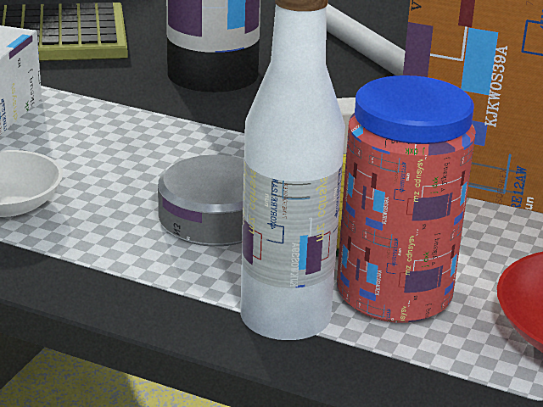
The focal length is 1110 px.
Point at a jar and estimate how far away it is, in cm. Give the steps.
Location: (405, 197)
Edges: (392, 322), (417, 76)
Size in the image = √((417 − 392)² + (322 − 76)²) = 247 px
Actual size ≈ 15.9 cm
Depth = focal length × actual size / size in the image = 1110 × 15.9 / 247 = 71.5 cm
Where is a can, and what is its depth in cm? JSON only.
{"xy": [203, 200], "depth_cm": 79.2}
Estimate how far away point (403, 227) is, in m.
0.688
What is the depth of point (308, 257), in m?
0.681
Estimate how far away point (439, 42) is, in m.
0.830
